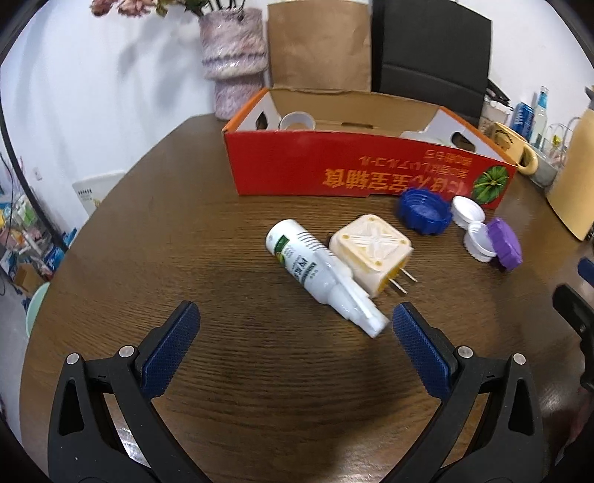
Input: Need depth of the point at <273, 62> from the camera. Answer in millimeters. Number only.
Output: 368
Input: Range to the point at <362, 336>? Answer in millimeters. Number only.
Output: 125
Input: Compute the depth of the point at <222, 216> in camera coordinates. Answer in millimeters. Number only.
Output: 202
Input: By how much does the camera's distance to the point at <351, 159> exceed its distance to the point at <318, 424>? Answer in millimeters. Number only.
Output: 95
